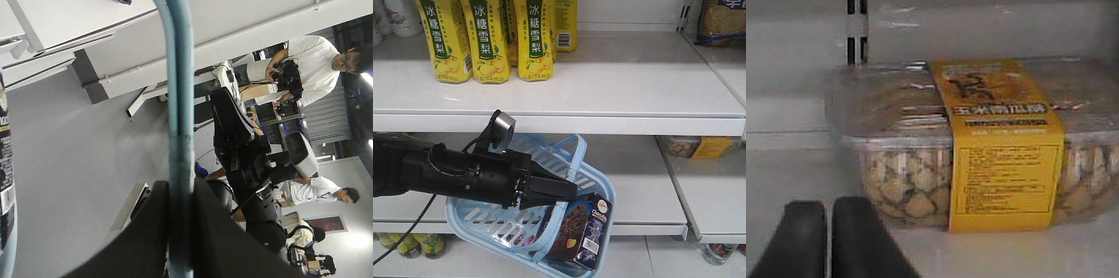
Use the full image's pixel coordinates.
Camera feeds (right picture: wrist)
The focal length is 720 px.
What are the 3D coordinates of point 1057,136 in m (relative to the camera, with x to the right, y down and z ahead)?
(0.082, -0.002, 0.499)

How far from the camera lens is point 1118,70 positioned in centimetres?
61.5

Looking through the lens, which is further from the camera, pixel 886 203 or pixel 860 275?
pixel 886 203

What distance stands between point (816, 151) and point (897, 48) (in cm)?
12.2

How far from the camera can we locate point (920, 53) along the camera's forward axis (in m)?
0.63

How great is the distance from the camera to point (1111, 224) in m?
0.57

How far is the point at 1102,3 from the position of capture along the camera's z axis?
62.6 centimetres

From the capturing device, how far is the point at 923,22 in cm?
61.9

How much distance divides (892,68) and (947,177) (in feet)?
0.45

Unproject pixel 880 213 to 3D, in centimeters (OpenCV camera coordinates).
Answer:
(-3.9, 5.6, 54.0)

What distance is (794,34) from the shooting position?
61.2 cm

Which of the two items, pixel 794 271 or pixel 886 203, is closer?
pixel 794 271

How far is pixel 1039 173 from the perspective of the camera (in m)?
0.52

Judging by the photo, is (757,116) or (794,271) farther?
(757,116)

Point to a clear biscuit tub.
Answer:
(991,142)

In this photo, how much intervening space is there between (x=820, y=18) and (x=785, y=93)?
7.8 centimetres

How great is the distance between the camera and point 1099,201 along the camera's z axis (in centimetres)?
54.9

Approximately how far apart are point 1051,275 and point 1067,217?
2.22 inches
